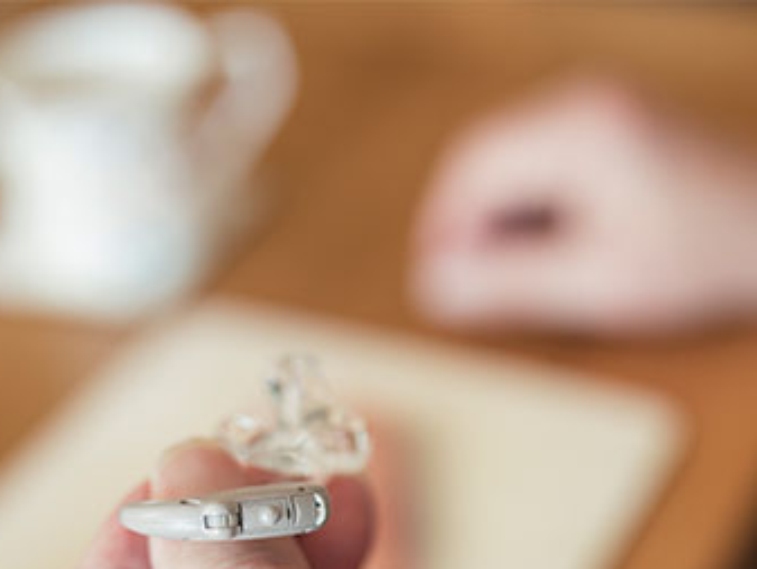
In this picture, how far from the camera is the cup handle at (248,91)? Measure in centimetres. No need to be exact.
57
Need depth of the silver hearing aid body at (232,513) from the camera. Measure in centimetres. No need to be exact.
25
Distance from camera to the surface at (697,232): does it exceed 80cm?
no
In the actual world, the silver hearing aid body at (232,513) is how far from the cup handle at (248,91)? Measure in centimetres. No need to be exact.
34
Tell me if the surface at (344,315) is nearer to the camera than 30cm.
no
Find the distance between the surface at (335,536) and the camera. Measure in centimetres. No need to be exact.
32
